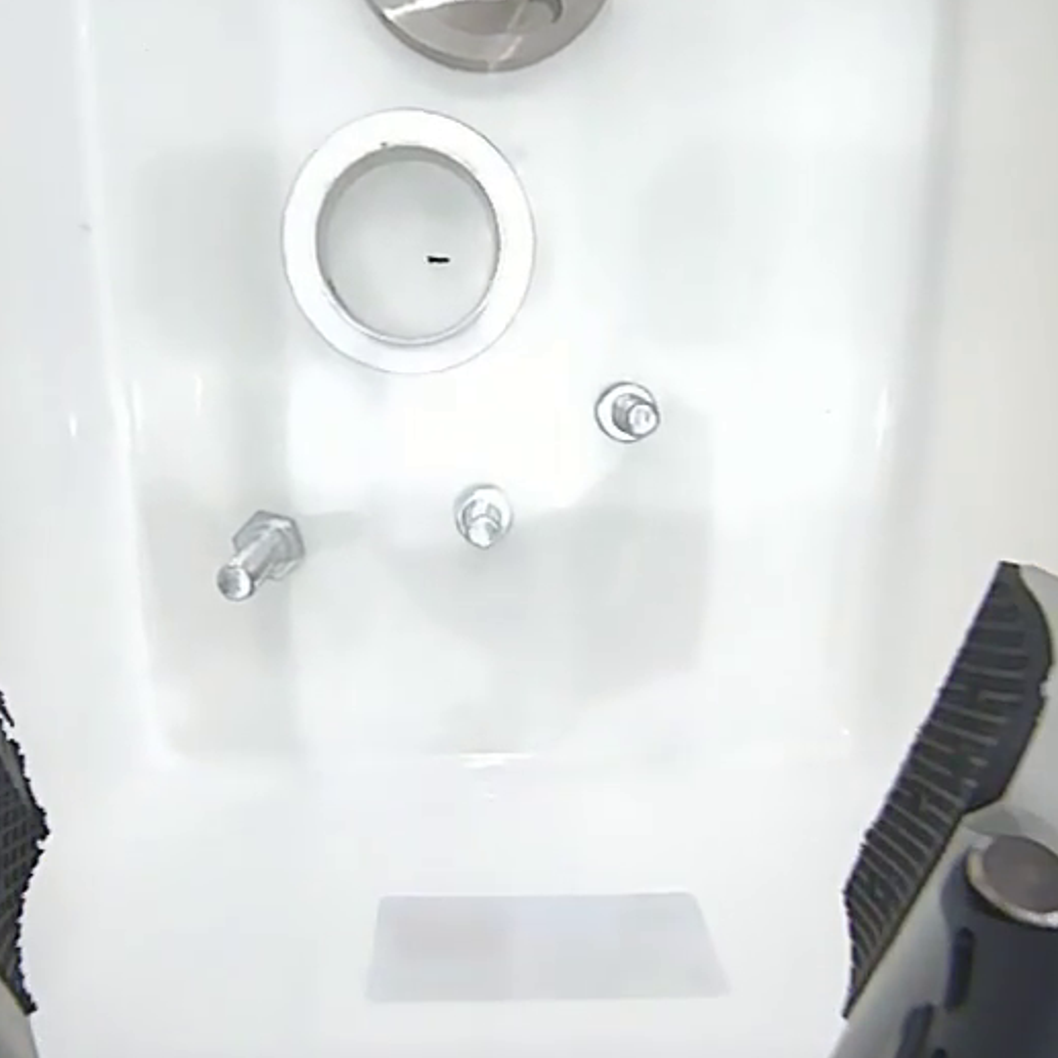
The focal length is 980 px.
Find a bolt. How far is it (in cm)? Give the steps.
Pixel: (269, 547)
Opposite edges: (221, 593), (293, 521)
Size in the image = sqrt((293 - 221)^2 + (593 - 521)^2) = 102 px
Real size ≈ 2.2 cm
Depth = focal length * real size / size in the image = 980 * 2.2 / 102 = 21.1 cm
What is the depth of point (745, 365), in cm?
21.1
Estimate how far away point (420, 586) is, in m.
0.223
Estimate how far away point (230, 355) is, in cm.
20.9
